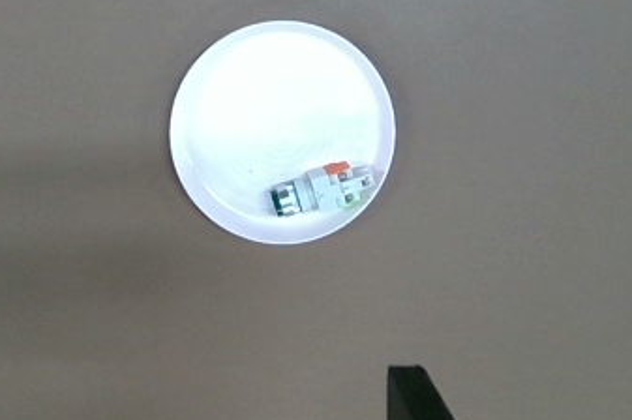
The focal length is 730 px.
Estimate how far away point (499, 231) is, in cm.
61.8
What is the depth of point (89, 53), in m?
0.613
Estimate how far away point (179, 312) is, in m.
0.632
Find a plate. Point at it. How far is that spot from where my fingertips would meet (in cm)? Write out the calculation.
Where the fingertips would meet: pixel (174, 381), depth ≈ 16.4 cm
Plate: pixel (265, 96), depth ≈ 60.8 cm
Forward = object depth − fingertip depth = 60.8 − 16.4 = 44.4 cm
Right of the fingertips ≈ 4.7 cm
Down from the fingertips ≈ -7.7 cm
Distance = √(forward² + right² + down²) = √(44.4² + 4.7² + (-7.7)²) = 45.3 cm
